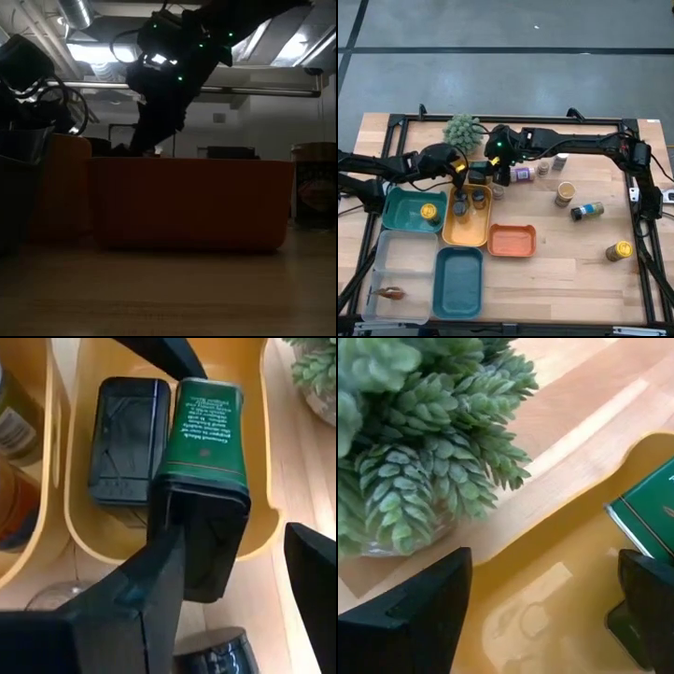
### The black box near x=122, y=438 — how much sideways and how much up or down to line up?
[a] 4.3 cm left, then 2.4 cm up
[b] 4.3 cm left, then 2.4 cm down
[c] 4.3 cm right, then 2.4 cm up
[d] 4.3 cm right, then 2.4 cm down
[a] 4.3 cm left, then 2.4 cm up

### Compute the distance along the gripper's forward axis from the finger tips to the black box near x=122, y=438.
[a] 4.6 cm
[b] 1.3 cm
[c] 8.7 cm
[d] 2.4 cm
[a] 4.6 cm

